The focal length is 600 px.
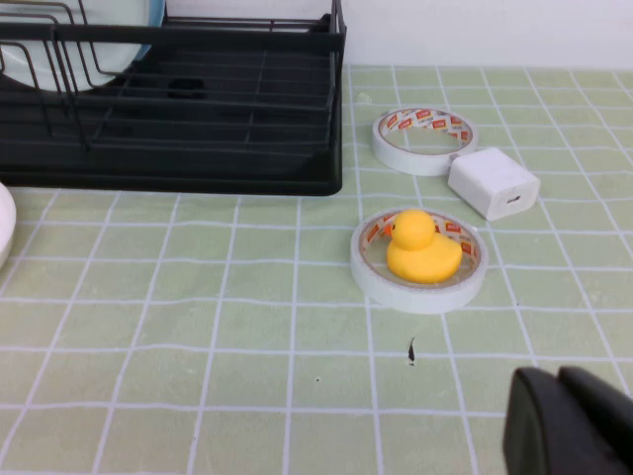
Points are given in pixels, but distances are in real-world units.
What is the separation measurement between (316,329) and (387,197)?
155 mm

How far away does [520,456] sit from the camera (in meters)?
0.11

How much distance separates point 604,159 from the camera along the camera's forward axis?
1.773 feet

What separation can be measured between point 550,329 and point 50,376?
12.12 inches

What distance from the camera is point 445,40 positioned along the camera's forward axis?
0.67m

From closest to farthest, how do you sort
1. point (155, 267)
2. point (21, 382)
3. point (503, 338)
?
point (21, 382) < point (503, 338) < point (155, 267)

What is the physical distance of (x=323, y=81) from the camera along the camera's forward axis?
1.987 feet

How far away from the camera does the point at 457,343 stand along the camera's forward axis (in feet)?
1.24

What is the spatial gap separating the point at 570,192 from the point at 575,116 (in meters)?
0.14

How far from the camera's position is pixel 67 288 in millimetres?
406

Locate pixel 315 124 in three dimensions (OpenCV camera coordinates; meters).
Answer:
(0.001, -0.109, 0.517)

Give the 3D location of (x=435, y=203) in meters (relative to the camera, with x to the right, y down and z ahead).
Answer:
(0.098, -0.039, 0.486)

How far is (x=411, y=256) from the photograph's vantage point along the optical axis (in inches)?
16.04

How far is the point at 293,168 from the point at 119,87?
19.9 cm

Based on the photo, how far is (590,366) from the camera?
36.7 centimetres

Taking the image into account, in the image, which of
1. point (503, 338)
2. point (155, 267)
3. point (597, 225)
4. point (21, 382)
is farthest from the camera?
point (597, 225)

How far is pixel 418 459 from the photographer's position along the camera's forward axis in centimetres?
31.7

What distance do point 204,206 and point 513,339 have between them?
9.91 inches

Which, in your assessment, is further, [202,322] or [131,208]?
[131,208]

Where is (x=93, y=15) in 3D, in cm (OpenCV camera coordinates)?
(-19.8, -21.1, 54.2)

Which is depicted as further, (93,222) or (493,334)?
(93,222)

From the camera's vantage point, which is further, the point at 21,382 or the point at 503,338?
the point at 503,338

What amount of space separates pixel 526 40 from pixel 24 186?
530 millimetres
